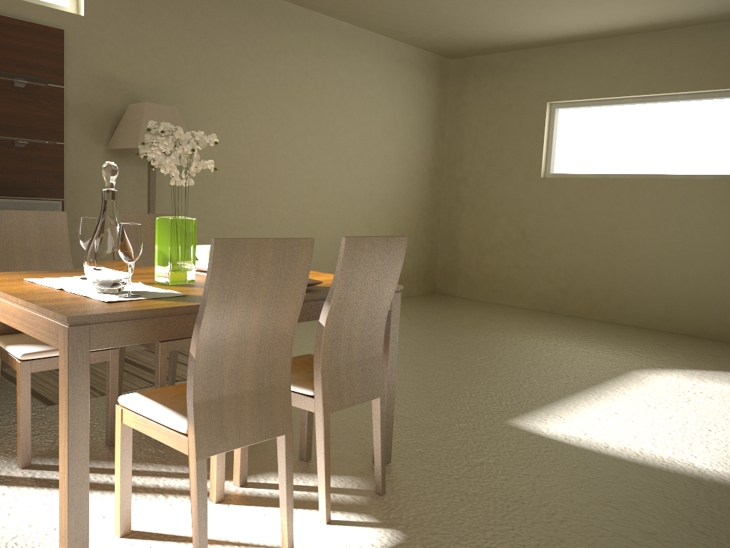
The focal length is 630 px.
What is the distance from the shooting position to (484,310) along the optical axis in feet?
23.6

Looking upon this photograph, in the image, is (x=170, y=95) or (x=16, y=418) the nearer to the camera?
(x=16, y=418)

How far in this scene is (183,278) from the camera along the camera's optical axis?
7.84 feet

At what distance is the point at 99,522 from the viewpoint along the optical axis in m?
2.16

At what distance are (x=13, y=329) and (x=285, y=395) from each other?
61.1 inches

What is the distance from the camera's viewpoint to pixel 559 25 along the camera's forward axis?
6.30 m

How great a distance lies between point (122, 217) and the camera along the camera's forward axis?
3237 mm

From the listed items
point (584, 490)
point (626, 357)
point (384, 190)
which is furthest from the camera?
point (384, 190)

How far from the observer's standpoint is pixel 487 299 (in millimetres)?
7802

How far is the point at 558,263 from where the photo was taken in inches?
281

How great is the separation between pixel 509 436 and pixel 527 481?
1.74ft

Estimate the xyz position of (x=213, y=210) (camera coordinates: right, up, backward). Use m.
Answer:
(-1.36, 0.57, -5.68)

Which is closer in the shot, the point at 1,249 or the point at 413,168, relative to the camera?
the point at 1,249

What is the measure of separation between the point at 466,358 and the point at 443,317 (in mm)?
1744

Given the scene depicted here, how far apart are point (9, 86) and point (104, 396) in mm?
2349

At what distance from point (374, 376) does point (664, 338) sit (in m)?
4.62

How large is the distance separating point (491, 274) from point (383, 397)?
5502 millimetres

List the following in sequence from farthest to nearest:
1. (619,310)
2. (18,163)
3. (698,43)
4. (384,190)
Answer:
(384,190) → (619,310) → (698,43) → (18,163)

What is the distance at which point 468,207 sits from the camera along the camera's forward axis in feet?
26.0

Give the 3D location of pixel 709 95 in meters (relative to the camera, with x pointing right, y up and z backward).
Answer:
(3.33, 1.72, -6.12)

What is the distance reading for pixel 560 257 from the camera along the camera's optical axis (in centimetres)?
713

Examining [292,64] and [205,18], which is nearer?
[205,18]

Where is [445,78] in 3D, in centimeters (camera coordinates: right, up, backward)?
(102, 246, -797)
